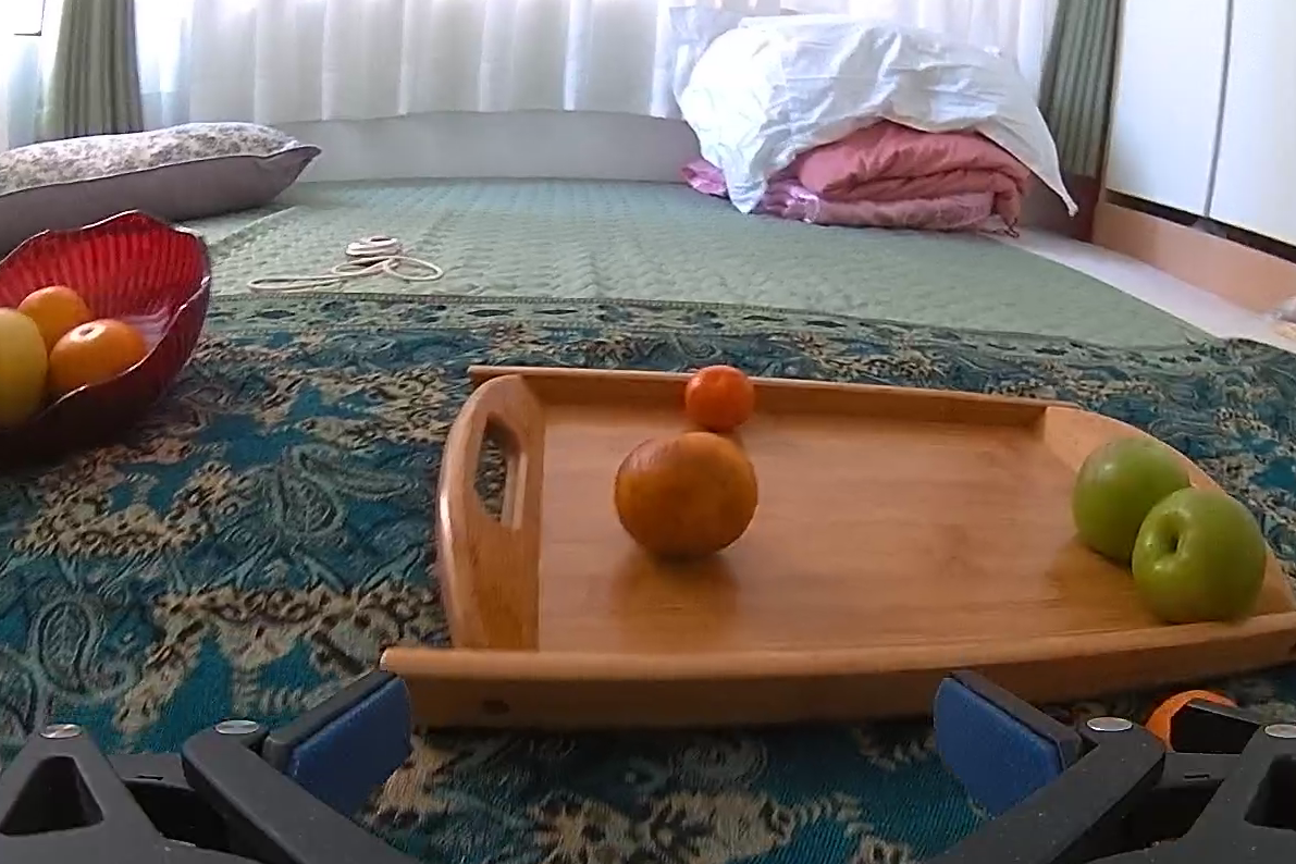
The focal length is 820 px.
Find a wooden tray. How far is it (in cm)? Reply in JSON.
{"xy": [909, 546], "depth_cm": 33.2}
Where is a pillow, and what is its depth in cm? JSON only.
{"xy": [195, 169], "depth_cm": 106.2}
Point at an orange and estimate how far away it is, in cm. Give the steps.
Location: (684, 493)
Edge pixels: (617, 509), (755, 483)
Apparent size = sqrt((755 - 617)^2 + (509 - 483)^2) = 140 px
Physical size ≈ 5.0 cm
Depth = focal length * physical size / apparent size = 820 * 5.0 / 140 = 29.3 cm
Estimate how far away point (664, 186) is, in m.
1.68
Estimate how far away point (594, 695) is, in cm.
21.9
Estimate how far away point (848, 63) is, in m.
1.32
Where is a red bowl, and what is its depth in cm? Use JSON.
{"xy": [140, 272], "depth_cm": 45.9}
